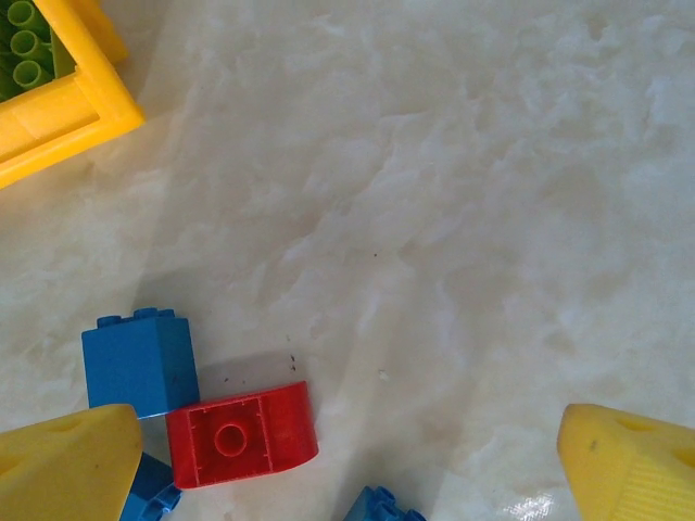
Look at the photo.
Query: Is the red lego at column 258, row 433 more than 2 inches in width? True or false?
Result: False
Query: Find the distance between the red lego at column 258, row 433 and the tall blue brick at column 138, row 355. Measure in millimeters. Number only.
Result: 58
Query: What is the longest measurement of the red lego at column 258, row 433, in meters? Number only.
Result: 0.059
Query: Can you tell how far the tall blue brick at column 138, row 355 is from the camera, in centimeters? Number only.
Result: 16.9
